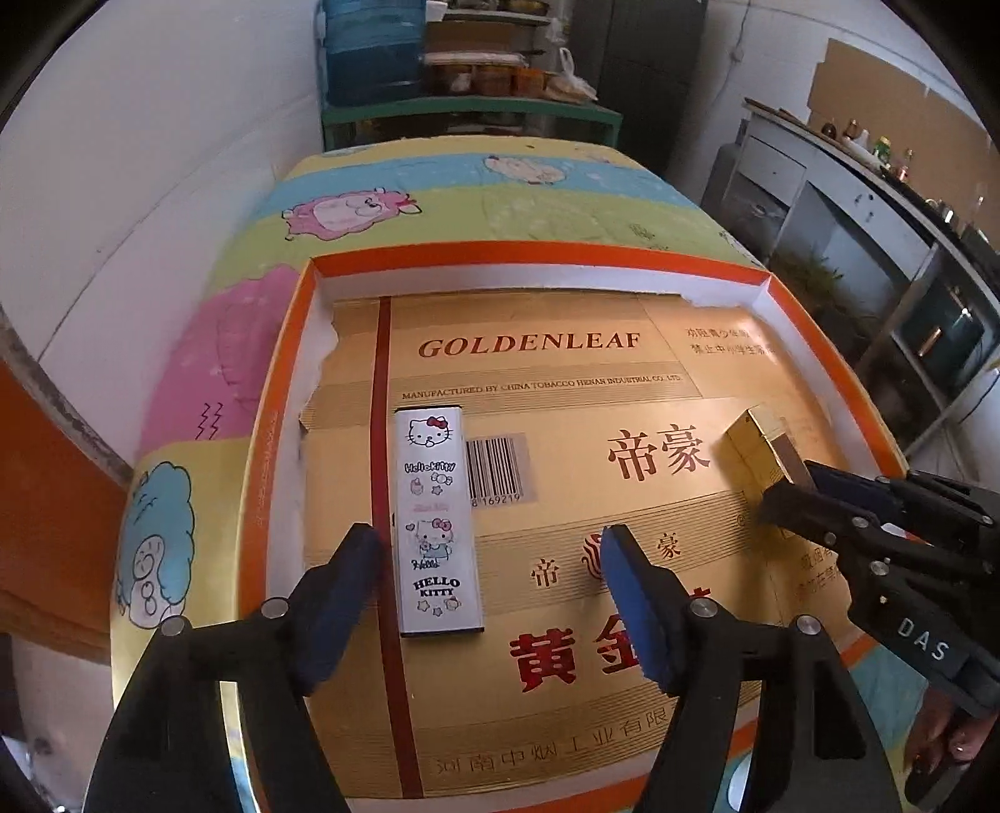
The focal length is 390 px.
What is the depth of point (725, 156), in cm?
115.8
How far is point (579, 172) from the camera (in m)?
0.369
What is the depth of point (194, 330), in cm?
18.4
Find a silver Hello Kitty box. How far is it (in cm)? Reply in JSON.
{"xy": [435, 546], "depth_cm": 11.2}
